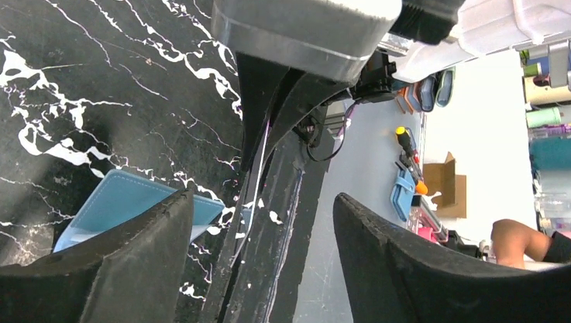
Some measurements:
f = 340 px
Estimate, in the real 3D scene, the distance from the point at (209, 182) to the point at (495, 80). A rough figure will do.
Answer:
2.81 meters
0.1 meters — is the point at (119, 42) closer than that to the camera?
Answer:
no
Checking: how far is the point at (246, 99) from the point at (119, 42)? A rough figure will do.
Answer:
0.19 meters
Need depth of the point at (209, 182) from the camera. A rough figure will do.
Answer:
0.35 meters
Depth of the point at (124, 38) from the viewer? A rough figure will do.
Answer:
0.29 meters
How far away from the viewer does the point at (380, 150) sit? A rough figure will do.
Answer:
0.73 meters
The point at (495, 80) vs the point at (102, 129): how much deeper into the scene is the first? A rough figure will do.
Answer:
2.28 meters
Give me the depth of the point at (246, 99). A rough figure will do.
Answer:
0.17 meters
